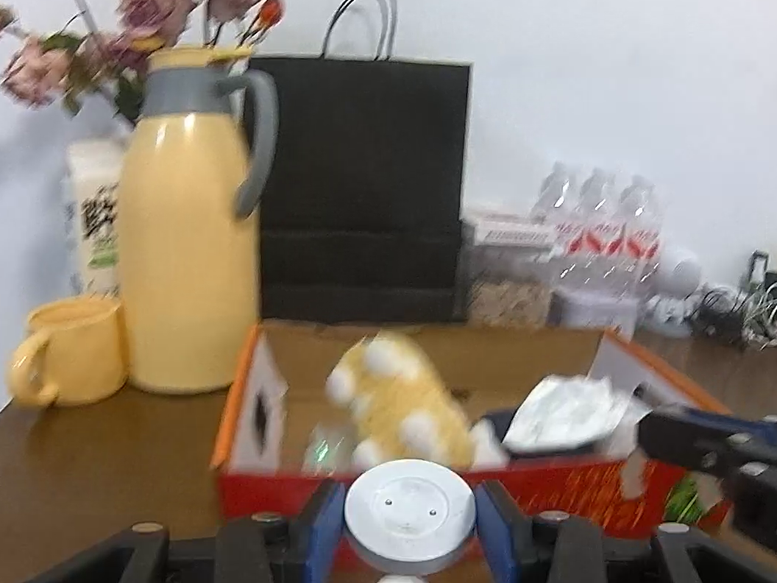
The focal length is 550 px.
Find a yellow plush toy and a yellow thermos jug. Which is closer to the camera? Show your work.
Yellow plush toy: pixel (388, 386), depth ≈ 29.4 cm
Yellow thermos jug: pixel (188, 196), depth ≈ 42.4 cm
Comparison: 29.4 < 42.4
Answer: yellow plush toy
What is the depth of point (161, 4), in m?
0.392
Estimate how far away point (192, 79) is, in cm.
40.8
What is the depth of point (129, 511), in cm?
31.6
